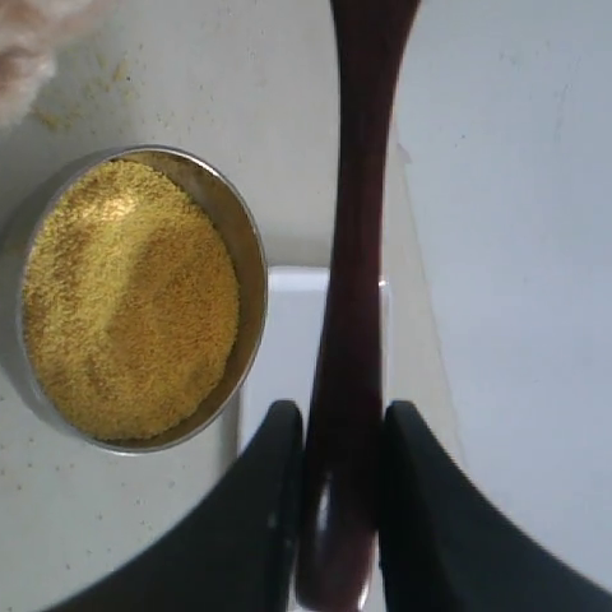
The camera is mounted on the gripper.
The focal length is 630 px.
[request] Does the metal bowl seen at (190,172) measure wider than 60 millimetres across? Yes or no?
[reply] yes
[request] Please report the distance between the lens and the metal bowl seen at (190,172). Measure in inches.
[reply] The camera is 12.3 inches from the metal bowl seen at (190,172).
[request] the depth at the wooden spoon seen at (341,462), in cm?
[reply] That's 10.3 centimetres.
